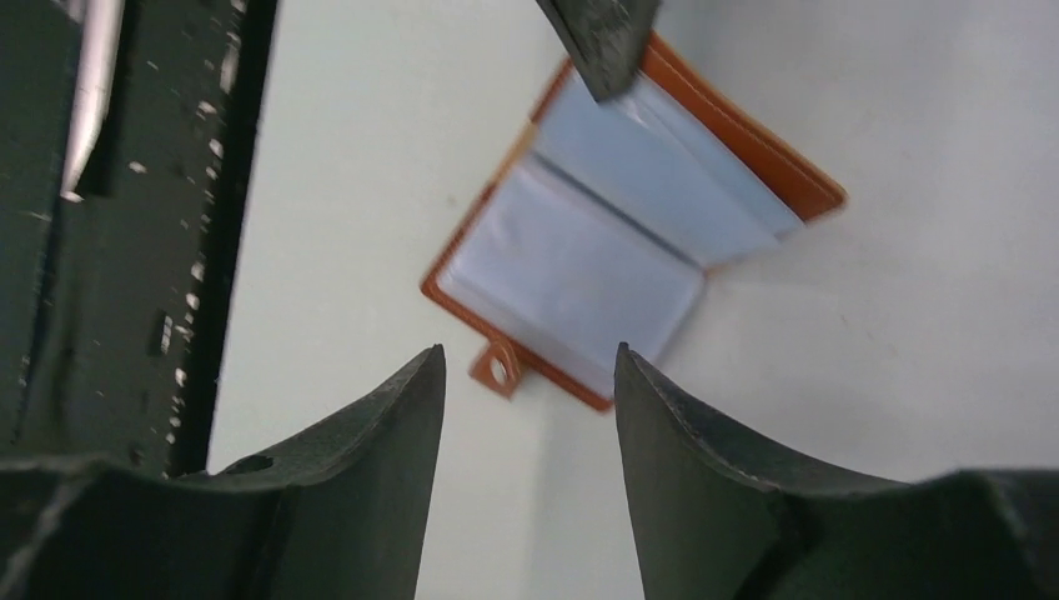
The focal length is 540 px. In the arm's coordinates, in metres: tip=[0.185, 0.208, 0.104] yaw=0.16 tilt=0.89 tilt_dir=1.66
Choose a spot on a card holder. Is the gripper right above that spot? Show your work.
Card holder: pixel (645, 188)
Where the gripper would land: (510, 338)
Offset right in the picture ≈ 0.047 m
Offset up in the picture ≈ 0.058 m
Picture right, in the arm's axes = (cos(yaw), sin(yaw)) = (cos(0.16), sin(0.16)) = (0.987, 0.159)
Picture up, in the arm's axes = (-sin(yaw), cos(yaw)) = (-0.159, 0.987)
Move = offset right × picture right + offset up × picture up = 0.047 × (0.987, 0.159) + 0.058 × (-0.159, 0.987) = (0.037, 0.065) m
New position = tip + move = (0.185, 0.208) + (0.037, 0.065) = (0.222, 0.273) m
Length of the move = √(0.037² + 0.065²) = 0.075 m
Lined up (within 0.02 m)? 0.075 ≥ 0.02, so no
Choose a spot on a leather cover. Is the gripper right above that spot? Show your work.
Leather cover: pixel (807, 190)
Where the gripper would land: (510, 338)
Offset right in the picture ≈ 0.091 m
Offset up in the picture ≈ 0.052 m
Picture right, in the arm's axes = (cos(yaw), sin(yaw)) = (cos(0.16), sin(0.16)) = (0.987, 0.159)
Picture up, in the arm's axes = (-sin(yaw), cos(yaw)) = (-0.159, 0.987)
Move = offset right × picture right + offset up × picture up = 0.091 × (0.987, 0.159) + 0.052 × (-0.159, 0.987) = (0.082, 0.066) m
New position = tip + move = (0.185, 0.208) + (0.082, 0.066) = (0.267, 0.274) m
Length of the move = √(0.082² + 0.066²) = 0.105 m
Lined up (within 0.02 m)? 0.105 ≥ 0.02, so no
